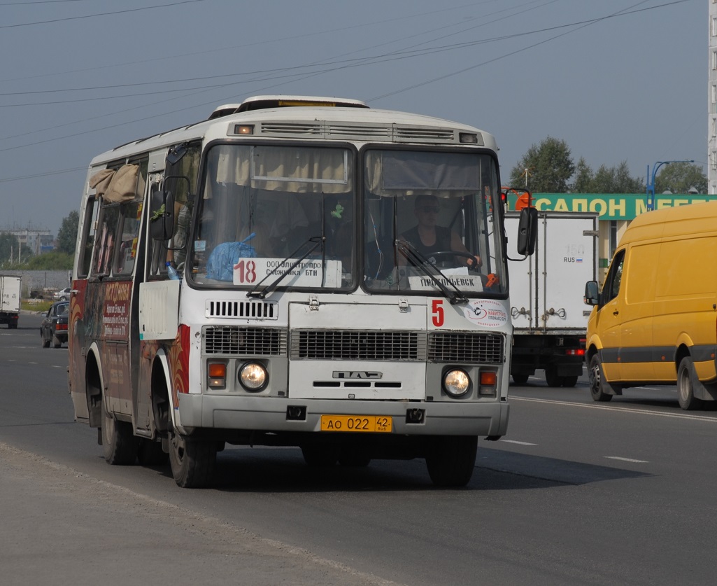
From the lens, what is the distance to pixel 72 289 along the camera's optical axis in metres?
14.1

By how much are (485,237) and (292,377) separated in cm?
186

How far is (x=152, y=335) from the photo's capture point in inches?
434

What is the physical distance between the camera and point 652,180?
7444 cm

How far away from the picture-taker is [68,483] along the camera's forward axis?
1045cm

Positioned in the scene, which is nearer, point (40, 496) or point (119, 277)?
point (40, 496)

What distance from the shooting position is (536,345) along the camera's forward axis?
2755 centimetres

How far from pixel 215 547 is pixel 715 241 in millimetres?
14032

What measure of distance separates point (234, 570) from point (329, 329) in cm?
353

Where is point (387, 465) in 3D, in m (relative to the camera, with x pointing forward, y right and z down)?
(13.36, 0.27, 1.63)

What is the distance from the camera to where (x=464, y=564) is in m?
7.55

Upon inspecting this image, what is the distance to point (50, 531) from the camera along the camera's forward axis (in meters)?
8.04

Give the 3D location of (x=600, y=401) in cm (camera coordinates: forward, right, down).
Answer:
(2353, 405, 181)

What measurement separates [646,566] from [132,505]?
3425mm

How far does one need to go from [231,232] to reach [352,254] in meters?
0.90

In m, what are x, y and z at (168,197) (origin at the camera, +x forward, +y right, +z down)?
(10.23, -1.38, -0.69)

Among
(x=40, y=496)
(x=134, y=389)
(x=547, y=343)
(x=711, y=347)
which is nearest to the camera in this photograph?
(x=40, y=496)

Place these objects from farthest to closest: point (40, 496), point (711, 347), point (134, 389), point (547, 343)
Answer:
point (547, 343) → point (711, 347) → point (134, 389) → point (40, 496)

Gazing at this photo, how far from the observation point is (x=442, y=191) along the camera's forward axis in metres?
10.6

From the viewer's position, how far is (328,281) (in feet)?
33.7

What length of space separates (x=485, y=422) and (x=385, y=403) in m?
0.78

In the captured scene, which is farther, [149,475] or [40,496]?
[149,475]

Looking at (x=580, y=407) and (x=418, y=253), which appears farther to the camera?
(x=580, y=407)
